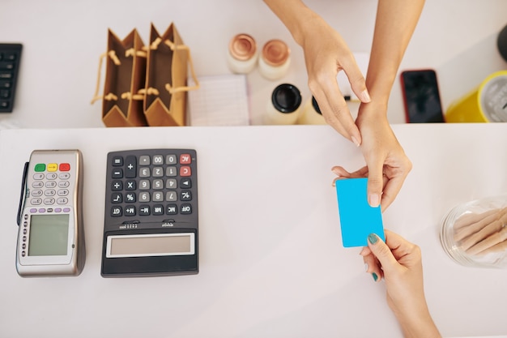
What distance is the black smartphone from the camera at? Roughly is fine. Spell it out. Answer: ninety-one centimetres
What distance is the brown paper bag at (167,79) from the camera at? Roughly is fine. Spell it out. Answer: eighty-two centimetres
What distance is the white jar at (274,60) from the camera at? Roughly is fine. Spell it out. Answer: eighty-six centimetres
